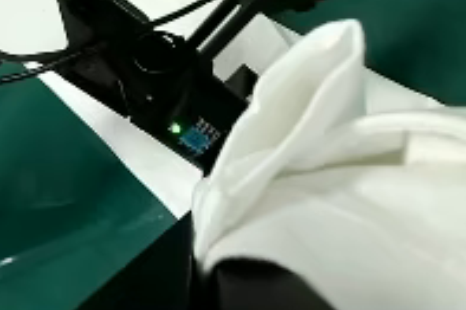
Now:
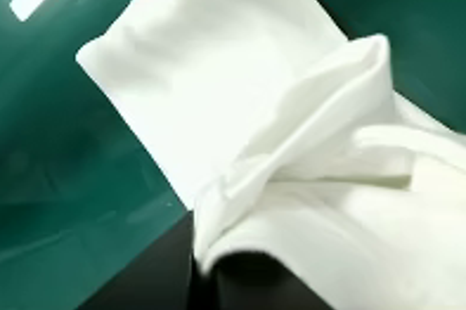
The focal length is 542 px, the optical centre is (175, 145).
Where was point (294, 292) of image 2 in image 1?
on the gripper
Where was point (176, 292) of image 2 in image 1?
on the gripper
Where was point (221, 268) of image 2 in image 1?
on the gripper
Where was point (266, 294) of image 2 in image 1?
on the gripper
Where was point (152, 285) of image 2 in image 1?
on the gripper
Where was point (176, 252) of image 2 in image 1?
on the gripper
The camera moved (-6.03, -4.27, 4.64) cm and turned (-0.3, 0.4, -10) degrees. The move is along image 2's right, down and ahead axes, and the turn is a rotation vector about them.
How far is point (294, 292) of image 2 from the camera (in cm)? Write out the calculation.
Same point in image 1: it moves with the camera, so can't triangulate
Depth ≈ 10.9 cm
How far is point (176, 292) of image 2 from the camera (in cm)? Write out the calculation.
Same point in image 1: it moves with the camera, so can't triangulate
Depth ≈ 11.3 cm
